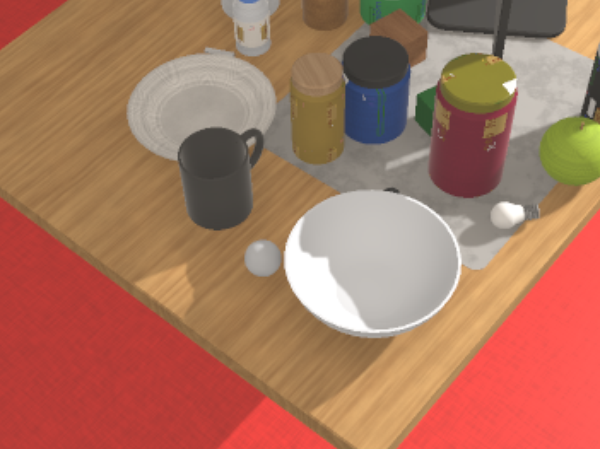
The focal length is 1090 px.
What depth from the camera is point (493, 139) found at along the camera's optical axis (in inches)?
44.73

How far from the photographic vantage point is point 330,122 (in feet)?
3.90

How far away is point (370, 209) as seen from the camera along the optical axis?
1157mm

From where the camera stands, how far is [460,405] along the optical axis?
1.82 meters

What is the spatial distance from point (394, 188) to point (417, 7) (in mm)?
267

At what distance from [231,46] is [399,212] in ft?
1.18

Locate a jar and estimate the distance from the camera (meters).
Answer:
[317,108], 1.168 meters

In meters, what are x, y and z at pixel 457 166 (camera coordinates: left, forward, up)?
(-0.166, 1.170, 0.062)

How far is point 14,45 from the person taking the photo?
1386 mm

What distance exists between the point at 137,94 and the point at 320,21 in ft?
0.83

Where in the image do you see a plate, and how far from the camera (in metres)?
[199, 101], 1.310 metres

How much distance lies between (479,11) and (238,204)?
43.5 cm

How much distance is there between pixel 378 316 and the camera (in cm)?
112.0

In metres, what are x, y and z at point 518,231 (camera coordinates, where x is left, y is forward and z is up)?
(-0.232, 1.186, -0.007)

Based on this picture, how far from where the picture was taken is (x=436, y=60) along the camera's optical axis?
134.6 cm

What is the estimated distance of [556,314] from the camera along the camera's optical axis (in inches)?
75.81
